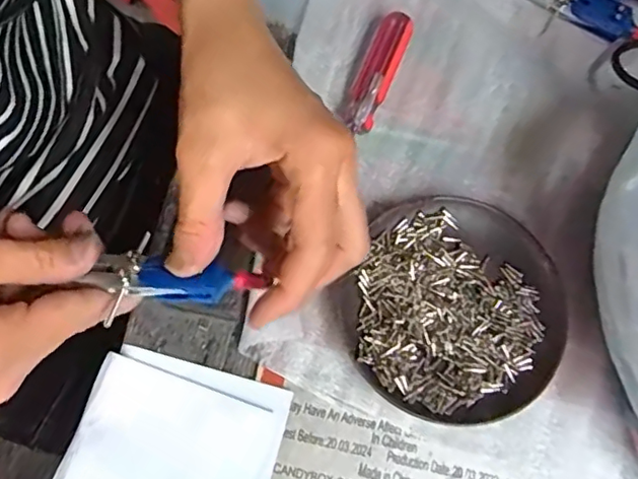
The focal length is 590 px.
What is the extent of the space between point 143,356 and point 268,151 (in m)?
0.135

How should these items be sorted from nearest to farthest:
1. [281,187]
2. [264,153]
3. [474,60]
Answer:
1. [264,153]
2. [281,187]
3. [474,60]

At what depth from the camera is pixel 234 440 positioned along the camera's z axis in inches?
11.71

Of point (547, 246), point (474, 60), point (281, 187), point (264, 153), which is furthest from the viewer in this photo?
point (474, 60)

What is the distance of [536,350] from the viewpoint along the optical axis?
1.015 ft

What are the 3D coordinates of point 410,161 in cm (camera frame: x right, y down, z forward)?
(5.4, -4.6, 35.1)

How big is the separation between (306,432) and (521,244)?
6.04 inches

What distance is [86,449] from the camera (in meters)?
0.290

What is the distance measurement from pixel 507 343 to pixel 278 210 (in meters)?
0.139

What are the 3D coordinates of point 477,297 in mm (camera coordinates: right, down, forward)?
(85, 31, 320)

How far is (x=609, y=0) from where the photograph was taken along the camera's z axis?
0.379 m

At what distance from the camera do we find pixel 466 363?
0.306m

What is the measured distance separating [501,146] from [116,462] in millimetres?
273

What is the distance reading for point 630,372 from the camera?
27.4 cm

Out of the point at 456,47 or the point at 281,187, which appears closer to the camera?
the point at 281,187

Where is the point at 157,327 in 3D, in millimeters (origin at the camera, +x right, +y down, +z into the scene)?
(-86, 47, 311)

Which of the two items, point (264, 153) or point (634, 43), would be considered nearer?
point (264, 153)

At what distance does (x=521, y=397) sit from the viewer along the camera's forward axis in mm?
300

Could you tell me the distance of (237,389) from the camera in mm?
304

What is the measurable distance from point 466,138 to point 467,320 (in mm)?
111

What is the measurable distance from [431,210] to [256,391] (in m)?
0.135

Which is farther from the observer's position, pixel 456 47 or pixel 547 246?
pixel 456 47

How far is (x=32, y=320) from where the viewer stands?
0.230m
